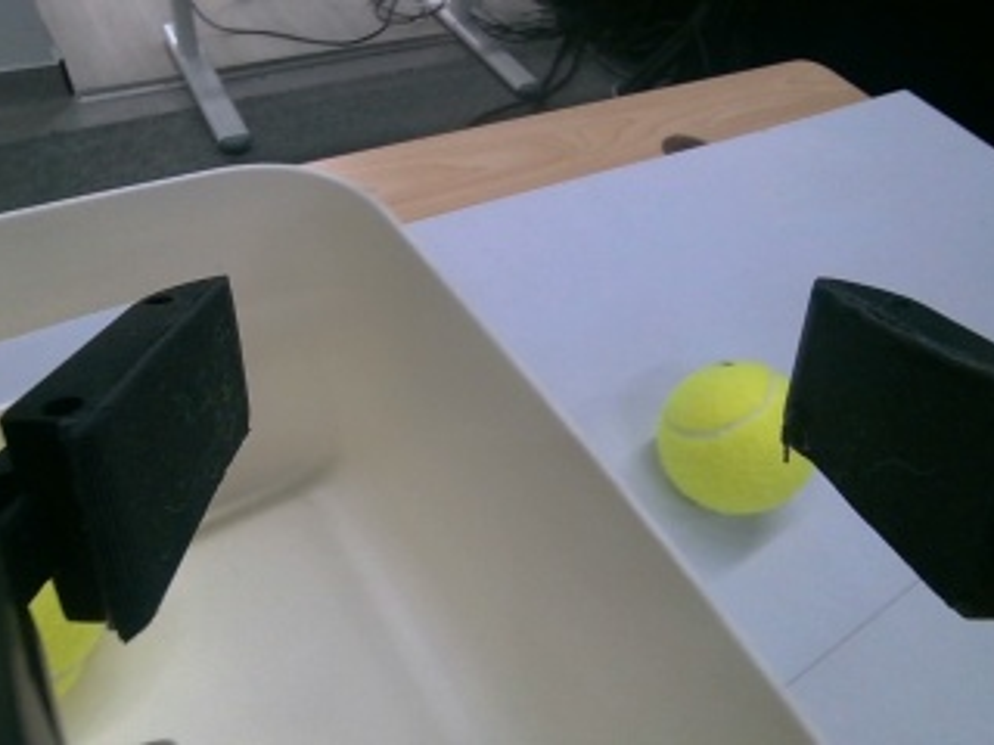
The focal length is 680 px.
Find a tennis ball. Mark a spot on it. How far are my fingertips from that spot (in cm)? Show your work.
Where the fingertips would meet: pixel (504, 343), depth ≈ 10.8 cm
Tennis ball: pixel (734, 470), depth ≈ 26.9 cm
Forward = object depth - fingertip depth = 26.9 - 10.8 = 16.1 cm
Right of the fingertips ≈ 9.9 cm
Down from the fingertips ≈ 4.4 cm
Straight-line distance = sqrt(forward^2 + right^2 + down^2) = sqrt(16.1^2 + 9.9^2 + 4.4^2) = 19.4 cm
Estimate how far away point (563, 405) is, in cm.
33.0
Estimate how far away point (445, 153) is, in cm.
48.7
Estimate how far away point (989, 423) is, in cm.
6.9
